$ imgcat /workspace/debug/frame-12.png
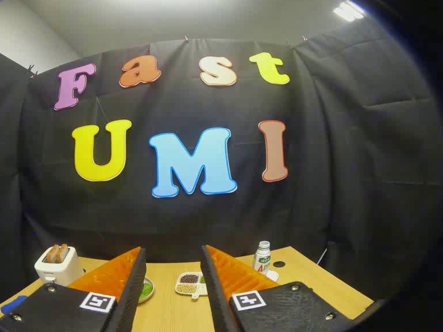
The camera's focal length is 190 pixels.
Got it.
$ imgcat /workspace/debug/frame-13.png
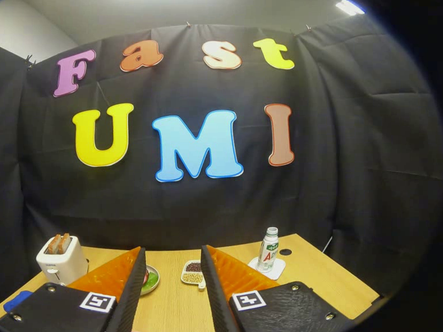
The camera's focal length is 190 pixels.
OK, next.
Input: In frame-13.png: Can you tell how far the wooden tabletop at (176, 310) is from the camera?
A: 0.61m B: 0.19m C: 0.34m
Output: C
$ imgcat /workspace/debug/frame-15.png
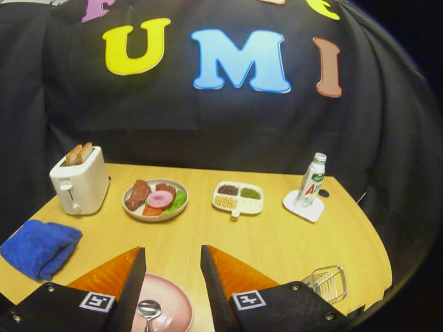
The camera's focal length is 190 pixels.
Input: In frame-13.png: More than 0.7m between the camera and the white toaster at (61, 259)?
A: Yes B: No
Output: B
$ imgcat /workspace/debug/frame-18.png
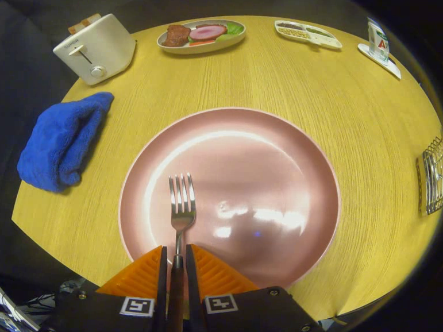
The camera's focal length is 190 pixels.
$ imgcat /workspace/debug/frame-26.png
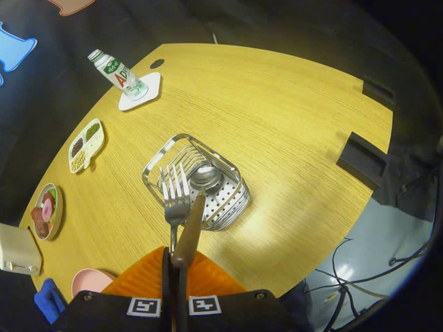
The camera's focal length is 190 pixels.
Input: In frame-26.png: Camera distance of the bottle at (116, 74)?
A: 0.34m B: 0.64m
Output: A
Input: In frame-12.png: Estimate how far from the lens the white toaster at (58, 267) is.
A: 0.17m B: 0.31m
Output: B
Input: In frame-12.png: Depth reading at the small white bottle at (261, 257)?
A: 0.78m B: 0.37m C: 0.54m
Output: C
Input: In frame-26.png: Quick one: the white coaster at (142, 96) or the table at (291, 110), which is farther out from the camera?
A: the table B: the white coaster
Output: B
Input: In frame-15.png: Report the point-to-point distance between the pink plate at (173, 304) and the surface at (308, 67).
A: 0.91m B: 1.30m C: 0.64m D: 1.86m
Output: A
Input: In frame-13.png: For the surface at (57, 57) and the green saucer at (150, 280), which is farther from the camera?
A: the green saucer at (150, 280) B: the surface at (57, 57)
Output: B
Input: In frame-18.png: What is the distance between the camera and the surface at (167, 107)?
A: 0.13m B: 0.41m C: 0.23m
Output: C
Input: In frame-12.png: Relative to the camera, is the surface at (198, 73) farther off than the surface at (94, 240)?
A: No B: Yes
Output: B
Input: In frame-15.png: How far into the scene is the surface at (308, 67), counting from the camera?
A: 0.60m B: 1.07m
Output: A
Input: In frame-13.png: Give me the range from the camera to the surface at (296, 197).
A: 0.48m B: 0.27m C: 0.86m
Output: C
